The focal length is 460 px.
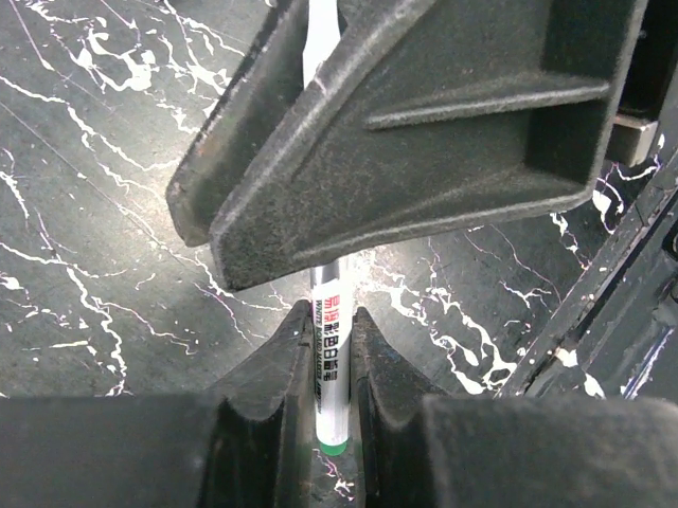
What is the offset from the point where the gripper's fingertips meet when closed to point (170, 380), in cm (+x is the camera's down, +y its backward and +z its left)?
(5.5, -11.8, 9.7)

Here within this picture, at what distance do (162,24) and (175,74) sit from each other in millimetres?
30

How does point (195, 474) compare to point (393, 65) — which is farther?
point (393, 65)

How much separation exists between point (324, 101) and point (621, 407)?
2.24 inches

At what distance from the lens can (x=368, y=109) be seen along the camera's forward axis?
0.077 meters

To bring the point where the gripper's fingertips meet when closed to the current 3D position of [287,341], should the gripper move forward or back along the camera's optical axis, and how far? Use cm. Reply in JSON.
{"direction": "back", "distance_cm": 4.2}

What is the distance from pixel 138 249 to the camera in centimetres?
26.3

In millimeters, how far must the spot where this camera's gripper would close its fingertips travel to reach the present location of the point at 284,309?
142

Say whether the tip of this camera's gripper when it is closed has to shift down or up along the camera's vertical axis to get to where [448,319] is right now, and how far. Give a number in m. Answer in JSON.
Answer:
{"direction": "down", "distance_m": 0.026}

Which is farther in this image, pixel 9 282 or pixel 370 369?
pixel 9 282

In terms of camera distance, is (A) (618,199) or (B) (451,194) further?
(A) (618,199)

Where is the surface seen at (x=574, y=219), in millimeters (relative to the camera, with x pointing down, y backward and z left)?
(-26, -350, -181)

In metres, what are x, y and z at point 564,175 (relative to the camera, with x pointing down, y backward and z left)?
(-0.017, -0.100, -0.049)

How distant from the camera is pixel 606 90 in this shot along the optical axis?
0.285 feet

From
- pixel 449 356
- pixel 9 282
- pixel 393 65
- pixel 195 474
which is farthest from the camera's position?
pixel 449 356

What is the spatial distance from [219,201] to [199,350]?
0.671 ft

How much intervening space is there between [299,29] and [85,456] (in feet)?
0.254

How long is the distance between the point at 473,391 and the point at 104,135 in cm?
28.8

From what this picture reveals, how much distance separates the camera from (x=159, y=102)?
0.879 ft

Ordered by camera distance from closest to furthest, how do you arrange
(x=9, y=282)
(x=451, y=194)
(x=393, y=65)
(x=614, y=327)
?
(x=393, y=65) → (x=451, y=194) → (x=9, y=282) → (x=614, y=327)

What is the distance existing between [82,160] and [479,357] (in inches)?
11.14

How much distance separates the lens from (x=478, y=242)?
325mm

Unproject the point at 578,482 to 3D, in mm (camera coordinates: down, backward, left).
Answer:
(15, -30, -16)

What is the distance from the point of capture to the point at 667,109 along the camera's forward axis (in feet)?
0.323

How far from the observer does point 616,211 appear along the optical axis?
361 mm

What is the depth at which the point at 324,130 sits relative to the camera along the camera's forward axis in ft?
0.243

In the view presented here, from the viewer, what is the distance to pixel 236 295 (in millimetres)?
280
